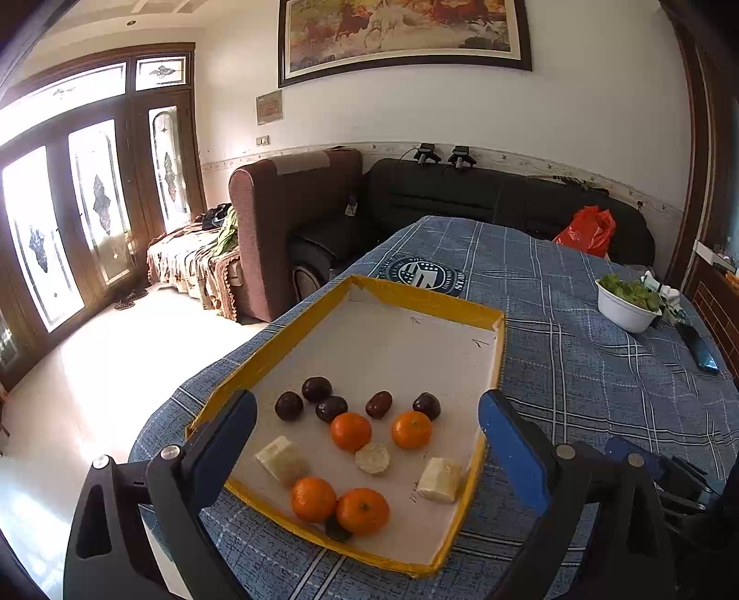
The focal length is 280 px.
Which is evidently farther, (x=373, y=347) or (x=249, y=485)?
(x=373, y=347)

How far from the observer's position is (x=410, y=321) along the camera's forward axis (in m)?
0.386

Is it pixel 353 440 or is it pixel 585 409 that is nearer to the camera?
pixel 353 440

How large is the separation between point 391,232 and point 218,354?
120.5 centimetres

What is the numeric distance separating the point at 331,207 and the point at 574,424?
1.631 m

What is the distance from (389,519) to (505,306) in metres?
0.345

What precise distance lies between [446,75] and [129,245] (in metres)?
3.040

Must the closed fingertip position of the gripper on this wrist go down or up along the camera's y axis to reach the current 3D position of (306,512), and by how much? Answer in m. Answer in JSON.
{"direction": "down", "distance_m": 0.104}

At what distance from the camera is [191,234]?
1968 millimetres

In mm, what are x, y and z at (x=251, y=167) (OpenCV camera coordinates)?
(-537, -658, 1108)

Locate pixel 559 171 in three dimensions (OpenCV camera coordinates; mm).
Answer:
(1144, -838, 1271)

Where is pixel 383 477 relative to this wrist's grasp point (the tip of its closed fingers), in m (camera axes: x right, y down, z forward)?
(0.012, 0.102, 0.075)

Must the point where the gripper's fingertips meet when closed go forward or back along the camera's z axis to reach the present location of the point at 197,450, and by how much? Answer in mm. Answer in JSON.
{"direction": "back", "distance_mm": 65}

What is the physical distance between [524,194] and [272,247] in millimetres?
1371

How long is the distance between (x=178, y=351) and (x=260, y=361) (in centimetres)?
153.7

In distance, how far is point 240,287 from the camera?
5.035 feet

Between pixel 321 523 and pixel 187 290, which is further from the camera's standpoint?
pixel 187 290

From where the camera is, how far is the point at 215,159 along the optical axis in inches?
94.87

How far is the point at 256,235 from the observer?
4.130 ft

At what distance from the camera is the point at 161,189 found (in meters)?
2.159

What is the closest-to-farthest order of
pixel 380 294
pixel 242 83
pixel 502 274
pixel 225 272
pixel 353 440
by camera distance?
1. pixel 353 440
2. pixel 380 294
3. pixel 502 274
4. pixel 225 272
5. pixel 242 83

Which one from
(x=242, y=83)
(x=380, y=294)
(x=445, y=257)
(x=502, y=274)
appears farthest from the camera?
(x=242, y=83)

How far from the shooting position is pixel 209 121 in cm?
216.8

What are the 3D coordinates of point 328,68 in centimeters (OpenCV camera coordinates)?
(-29.0, -176.8, 149.0)

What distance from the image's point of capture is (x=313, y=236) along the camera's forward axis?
138.2cm

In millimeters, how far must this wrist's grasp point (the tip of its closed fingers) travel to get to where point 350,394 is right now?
161

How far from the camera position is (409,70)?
1.326 m
